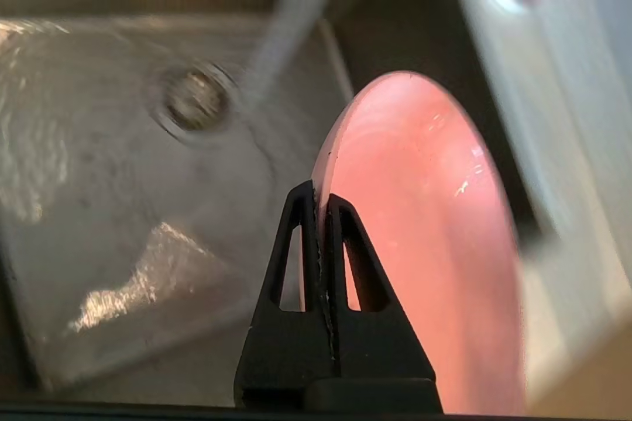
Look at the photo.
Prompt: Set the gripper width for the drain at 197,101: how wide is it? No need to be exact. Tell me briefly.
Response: Just about 3 inches.

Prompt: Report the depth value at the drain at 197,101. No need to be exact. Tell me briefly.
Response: Approximately 19 inches.

